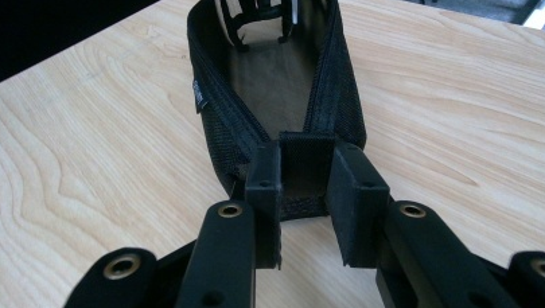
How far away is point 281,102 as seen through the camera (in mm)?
232

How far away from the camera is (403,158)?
18.6cm

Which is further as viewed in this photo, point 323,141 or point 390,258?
point 323,141

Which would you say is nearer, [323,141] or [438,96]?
[323,141]

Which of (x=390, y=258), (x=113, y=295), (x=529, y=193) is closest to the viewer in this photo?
(x=113, y=295)

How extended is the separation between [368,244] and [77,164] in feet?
0.726

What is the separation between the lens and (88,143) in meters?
0.231

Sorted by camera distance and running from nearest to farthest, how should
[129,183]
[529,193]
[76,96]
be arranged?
1. [529,193]
2. [129,183]
3. [76,96]

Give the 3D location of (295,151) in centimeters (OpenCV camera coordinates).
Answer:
(0.8, -0.1, 10.1)

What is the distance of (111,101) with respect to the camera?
26.2cm

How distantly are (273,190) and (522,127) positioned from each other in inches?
7.98

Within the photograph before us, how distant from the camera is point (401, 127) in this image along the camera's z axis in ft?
0.664

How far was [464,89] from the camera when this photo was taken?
218mm

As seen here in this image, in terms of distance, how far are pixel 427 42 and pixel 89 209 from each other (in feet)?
0.988

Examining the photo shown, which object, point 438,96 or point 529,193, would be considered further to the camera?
point 438,96

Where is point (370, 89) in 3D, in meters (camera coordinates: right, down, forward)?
(0.078, -0.051, 0.231)

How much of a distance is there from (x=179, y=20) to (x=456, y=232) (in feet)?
1.138

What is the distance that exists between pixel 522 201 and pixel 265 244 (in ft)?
0.529

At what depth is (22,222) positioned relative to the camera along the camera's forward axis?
191 millimetres

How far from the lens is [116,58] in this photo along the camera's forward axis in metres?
0.309

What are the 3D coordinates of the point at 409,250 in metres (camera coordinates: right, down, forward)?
(0.028, 0.020, 0.060)

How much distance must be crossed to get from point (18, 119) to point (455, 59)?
0.385 meters

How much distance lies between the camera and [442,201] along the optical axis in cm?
16.5
